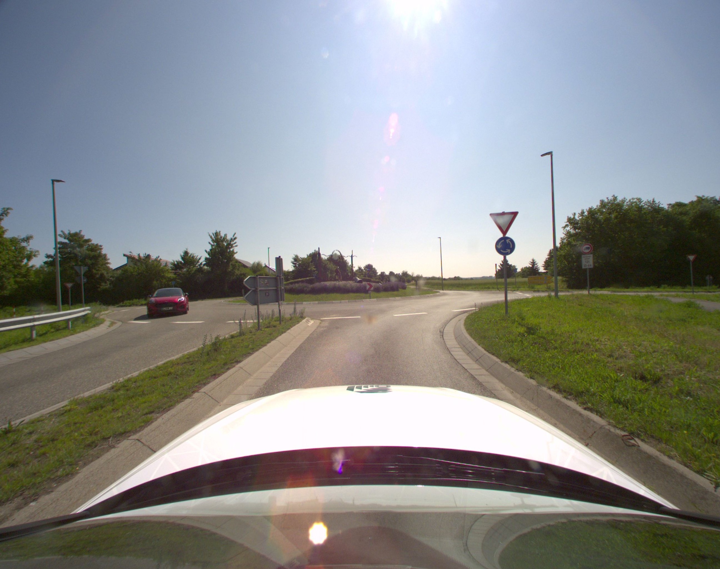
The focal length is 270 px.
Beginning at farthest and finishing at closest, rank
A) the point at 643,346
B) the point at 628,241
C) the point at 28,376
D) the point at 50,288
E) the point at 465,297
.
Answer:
the point at 50,288, the point at 628,241, the point at 465,297, the point at 28,376, the point at 643,346

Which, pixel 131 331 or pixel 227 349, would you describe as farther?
pixel 131 331

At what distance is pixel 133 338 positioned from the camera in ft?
27.1

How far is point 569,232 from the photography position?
43.6 meters

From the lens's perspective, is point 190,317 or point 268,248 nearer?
point 190,317

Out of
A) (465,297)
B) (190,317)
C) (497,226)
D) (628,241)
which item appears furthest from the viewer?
(628,241)

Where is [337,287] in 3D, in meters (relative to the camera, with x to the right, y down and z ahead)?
(-2.27, 0.36, 22.38)

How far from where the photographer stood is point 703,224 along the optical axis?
40.2 m

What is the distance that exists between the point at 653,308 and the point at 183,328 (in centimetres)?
2090

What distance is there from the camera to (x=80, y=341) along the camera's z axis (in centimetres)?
831

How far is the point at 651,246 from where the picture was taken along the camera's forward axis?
120 feet

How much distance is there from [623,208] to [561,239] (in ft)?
26.5

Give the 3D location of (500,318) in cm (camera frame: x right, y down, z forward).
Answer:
(411, 107, 819)

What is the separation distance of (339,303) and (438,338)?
416 inches

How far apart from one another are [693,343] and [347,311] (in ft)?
34.8

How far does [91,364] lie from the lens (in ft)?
18.7

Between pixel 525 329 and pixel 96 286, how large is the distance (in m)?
55.6

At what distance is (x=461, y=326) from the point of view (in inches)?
314

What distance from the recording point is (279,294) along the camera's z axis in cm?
886

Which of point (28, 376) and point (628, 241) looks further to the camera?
point (628, 241)

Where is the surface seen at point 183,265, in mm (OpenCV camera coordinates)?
(-29251, -2797, 43426)

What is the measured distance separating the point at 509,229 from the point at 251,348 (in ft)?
26.2

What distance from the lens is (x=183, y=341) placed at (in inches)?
300
